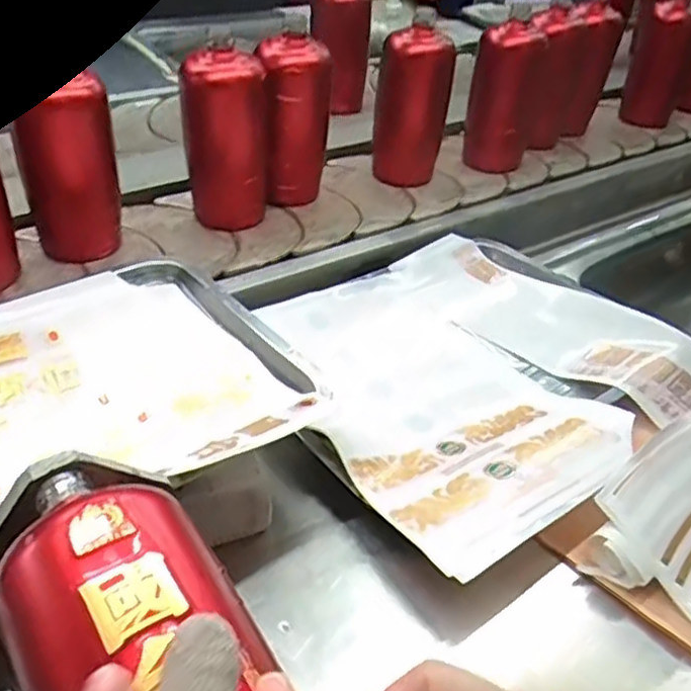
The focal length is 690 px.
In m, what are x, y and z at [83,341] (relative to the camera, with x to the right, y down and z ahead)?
(-0.196, -0.003, 0.512)

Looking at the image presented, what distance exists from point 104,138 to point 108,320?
191mm

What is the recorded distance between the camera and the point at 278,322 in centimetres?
61.1

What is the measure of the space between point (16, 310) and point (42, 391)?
0.117 m

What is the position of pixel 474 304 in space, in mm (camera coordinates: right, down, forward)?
(128, -41, 680)

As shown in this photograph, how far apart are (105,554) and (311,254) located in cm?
47.7

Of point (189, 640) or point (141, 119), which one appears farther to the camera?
point (141, 119)

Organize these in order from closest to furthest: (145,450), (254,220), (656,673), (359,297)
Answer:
(656,673) → (145,450) → (359,297) → (254,220)

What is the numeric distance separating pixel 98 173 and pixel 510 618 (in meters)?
0.511

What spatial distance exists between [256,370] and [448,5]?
1620 mm

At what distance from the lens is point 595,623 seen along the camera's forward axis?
0.400 metres

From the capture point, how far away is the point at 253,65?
0.663 meters

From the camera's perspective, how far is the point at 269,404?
1.498ft

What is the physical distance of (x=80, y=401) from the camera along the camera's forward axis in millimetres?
463

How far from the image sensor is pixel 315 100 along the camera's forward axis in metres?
0.712

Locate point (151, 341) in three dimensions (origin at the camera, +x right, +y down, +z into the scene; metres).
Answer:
(-0.147, -0.003, 0.519)

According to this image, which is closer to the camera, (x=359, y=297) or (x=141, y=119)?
(x=359, y=297)

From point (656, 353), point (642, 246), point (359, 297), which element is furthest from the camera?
point (642, 246)

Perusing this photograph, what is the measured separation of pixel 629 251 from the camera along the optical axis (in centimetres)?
91.2

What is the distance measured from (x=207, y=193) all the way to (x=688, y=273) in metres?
0.640

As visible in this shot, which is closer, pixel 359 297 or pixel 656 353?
pixel 656 353

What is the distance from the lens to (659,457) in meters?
0.459

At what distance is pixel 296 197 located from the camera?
783 mm
